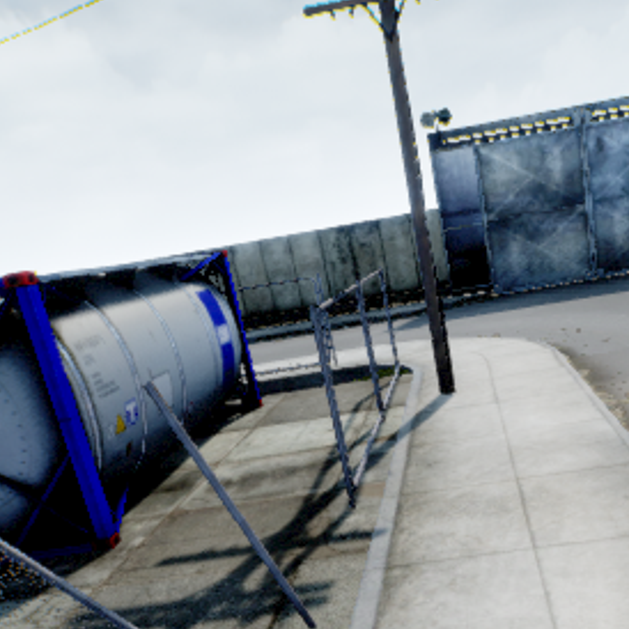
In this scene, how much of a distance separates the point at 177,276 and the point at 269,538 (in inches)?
266

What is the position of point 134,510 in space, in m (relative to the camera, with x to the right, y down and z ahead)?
(-2.28, 2.54, 9.49)

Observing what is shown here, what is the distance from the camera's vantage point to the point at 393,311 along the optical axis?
94.8ft

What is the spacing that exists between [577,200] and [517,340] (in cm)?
1447

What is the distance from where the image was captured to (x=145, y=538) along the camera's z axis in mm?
8327

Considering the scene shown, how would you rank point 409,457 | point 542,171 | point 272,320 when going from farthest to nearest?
point 272,320, point 542,171, point 409,457

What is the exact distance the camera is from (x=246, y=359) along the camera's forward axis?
14.7 m

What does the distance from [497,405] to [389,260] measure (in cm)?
1983

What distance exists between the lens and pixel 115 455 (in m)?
9.09

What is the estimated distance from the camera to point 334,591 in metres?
5.94

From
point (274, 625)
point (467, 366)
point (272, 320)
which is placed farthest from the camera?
point (272, 320)

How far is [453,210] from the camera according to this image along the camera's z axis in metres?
29.9

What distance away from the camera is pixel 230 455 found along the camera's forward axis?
1135cm

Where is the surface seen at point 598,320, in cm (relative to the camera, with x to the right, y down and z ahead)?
(740, 14, 1874)

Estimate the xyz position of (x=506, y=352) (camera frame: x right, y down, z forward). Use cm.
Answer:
(413, 82, 1556)

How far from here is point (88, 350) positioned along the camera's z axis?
29.6 ft

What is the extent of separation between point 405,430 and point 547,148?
21405mm

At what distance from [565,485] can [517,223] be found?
2363 cm

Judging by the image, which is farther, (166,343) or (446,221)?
(446,221)

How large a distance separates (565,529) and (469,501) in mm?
1347

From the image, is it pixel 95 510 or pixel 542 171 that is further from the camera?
pixel 542 171

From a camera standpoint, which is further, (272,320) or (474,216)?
(272,320)

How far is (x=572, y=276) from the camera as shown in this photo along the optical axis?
29.4m
